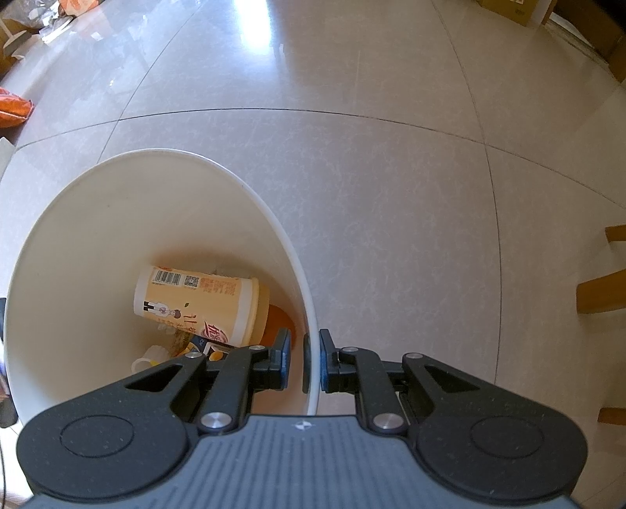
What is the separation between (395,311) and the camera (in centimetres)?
36.7

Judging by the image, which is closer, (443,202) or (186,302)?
(186,302)

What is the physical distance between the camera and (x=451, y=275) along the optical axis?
37.8cm

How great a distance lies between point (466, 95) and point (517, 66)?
33.2 cm

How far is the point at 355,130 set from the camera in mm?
439

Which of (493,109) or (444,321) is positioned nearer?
(444,321)

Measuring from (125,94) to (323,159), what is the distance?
545mm

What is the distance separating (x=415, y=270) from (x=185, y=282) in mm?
287

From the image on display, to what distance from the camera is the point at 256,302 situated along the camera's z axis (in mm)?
262

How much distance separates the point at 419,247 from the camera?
38.8 centimetres

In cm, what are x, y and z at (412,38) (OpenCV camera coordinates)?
(23.7, -57.0, 52.7)

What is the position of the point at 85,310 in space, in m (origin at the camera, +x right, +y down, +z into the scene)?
(-0.197, 0.036, 0.188)

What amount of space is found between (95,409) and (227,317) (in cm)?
21.4

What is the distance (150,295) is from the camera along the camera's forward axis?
0.771 feet

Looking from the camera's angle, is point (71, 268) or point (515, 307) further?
point (515, 307)

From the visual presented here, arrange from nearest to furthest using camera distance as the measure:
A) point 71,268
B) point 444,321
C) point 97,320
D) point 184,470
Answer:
point 184,470 → point 71,268 → point 97,320 → point 444,321

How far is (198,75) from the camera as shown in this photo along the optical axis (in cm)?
49.3

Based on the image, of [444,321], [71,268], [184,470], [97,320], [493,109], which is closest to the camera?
[184,470]

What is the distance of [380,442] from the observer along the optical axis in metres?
0.05

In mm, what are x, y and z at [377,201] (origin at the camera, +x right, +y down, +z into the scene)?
(87, -97, 406)

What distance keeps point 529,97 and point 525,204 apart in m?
0.37

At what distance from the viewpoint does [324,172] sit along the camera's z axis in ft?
1.37

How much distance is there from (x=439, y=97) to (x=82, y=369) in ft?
2.21
